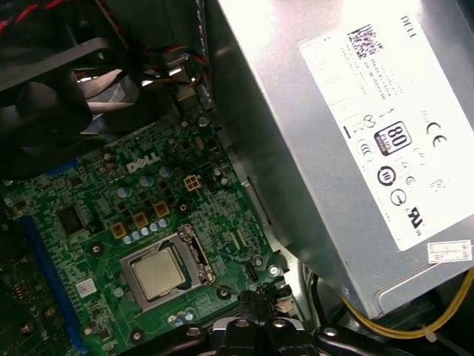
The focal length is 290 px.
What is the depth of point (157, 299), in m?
0.23
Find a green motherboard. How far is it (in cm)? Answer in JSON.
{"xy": [150, 230], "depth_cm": 23.0}
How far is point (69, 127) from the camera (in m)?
0.14
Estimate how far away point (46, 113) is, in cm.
12.3
